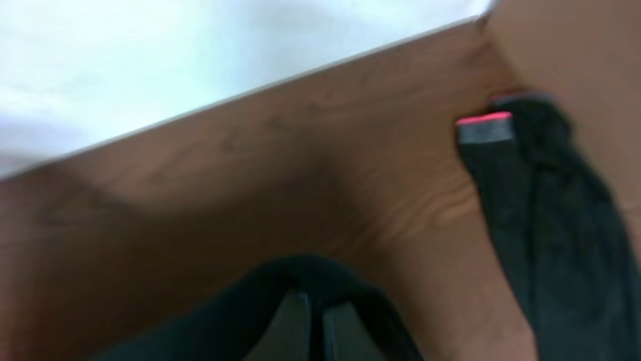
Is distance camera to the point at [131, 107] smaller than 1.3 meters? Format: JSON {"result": true}
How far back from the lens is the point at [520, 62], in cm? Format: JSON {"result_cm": 59.2}
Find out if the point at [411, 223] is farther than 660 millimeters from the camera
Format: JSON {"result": false}
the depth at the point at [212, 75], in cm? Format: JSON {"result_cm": 53.8}
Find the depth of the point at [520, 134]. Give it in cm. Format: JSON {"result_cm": 51.7}
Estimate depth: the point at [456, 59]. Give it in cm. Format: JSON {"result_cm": 62.1}
